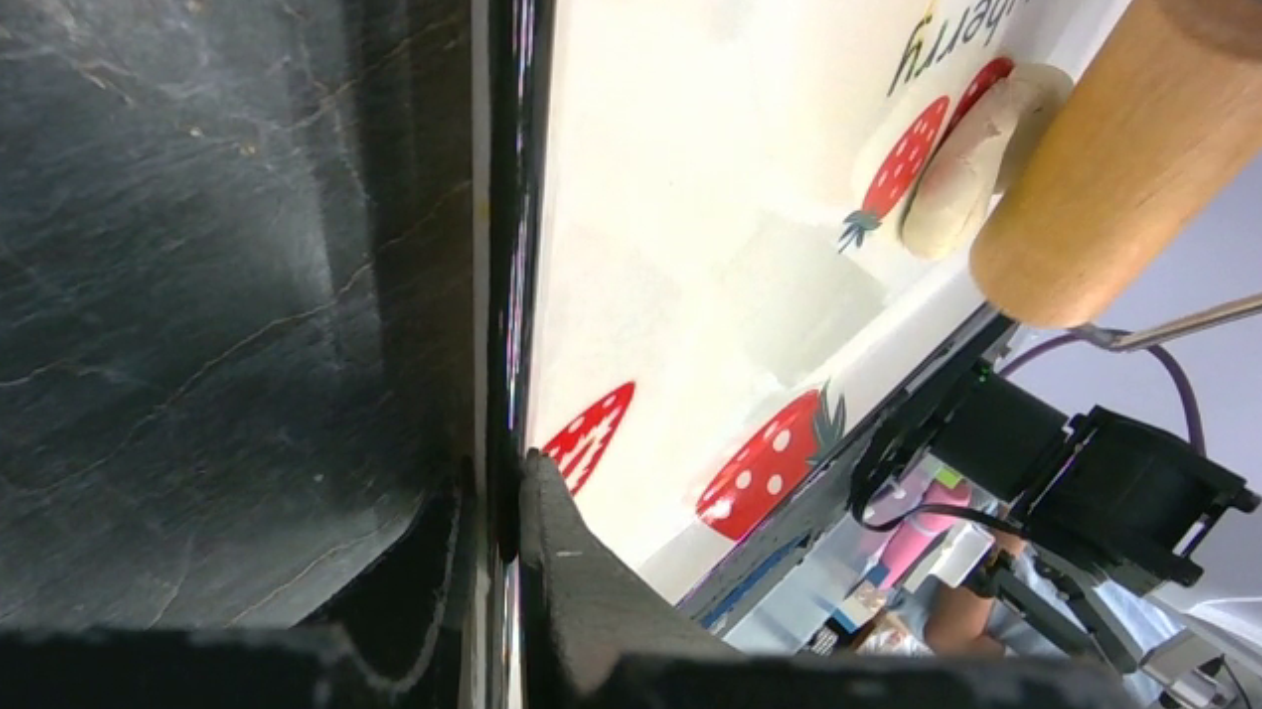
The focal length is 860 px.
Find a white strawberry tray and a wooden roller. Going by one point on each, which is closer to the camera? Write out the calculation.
White strawberry tray: pixel (795, 18), depth: about 13.3 cm
Wooden roller: pixel (1217, 58), depth: about 17.6 cm
Comparison: 13.3 < 17.6
Answer: white strawberry tray
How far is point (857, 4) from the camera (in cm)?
14.4
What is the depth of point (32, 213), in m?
0.071
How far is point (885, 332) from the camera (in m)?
0.315
